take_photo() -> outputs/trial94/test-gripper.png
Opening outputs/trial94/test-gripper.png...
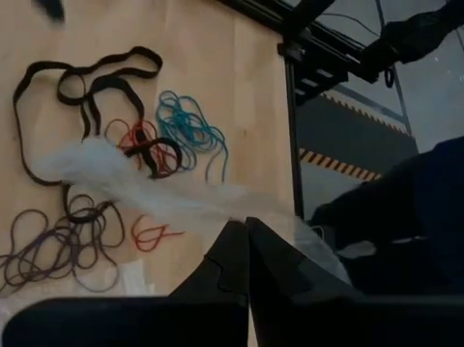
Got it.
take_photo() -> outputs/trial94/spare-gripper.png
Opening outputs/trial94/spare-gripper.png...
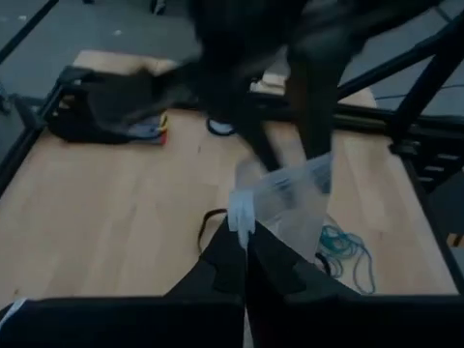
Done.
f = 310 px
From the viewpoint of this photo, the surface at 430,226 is 56.2 cm away.
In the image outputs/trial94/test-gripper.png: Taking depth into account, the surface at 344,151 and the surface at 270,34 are 135.6 cm apart.
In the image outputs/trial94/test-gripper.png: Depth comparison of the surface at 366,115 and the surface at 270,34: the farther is the surface at 366,115.
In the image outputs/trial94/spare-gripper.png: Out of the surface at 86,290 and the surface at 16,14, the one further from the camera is the surface at 16,14.
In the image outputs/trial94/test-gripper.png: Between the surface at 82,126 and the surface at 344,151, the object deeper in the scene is the surface at 344,151.
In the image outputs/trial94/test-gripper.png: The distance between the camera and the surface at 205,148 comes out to 44.4 cm.
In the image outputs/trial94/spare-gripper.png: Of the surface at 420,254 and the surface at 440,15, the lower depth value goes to the surface at 420,254.
